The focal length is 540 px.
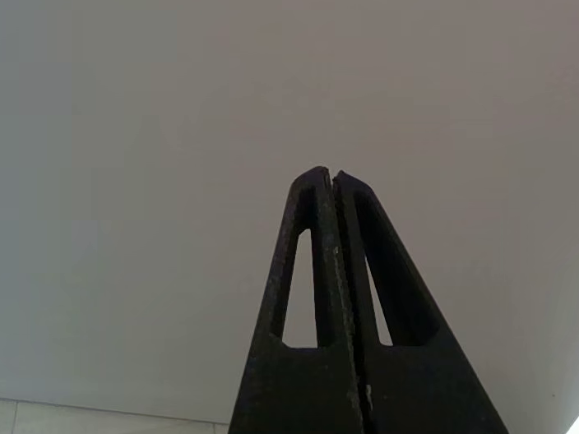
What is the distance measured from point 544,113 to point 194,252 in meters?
0.386

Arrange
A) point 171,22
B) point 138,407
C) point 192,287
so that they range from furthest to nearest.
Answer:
point 138,407
point 192,287
point 171,22

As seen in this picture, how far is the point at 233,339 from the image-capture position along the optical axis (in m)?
0.722

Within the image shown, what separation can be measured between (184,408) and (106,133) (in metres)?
0.517

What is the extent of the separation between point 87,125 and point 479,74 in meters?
0.360

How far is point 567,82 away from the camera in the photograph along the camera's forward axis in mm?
441

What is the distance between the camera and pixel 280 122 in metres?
0.493

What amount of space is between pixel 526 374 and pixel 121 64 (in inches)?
24.26

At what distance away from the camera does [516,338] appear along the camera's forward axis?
2.164 ft

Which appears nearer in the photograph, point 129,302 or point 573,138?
point 573,138

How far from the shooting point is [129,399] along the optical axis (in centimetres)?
85.6

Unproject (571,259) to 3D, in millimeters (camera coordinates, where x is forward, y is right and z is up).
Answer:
(565, 296, -45)

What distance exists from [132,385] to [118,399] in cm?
6.0

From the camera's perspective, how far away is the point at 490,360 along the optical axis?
690mm

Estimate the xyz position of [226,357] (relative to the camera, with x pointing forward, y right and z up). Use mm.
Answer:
(750, -88, -198)

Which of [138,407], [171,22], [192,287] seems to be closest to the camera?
[171,22]

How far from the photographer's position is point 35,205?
0.589 metres

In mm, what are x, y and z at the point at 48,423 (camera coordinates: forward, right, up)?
(872, -395, -339)

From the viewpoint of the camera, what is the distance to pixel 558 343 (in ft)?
2.155

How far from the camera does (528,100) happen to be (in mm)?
454

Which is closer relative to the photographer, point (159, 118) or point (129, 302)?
point (159, 118)

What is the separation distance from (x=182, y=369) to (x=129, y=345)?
0.277 feet
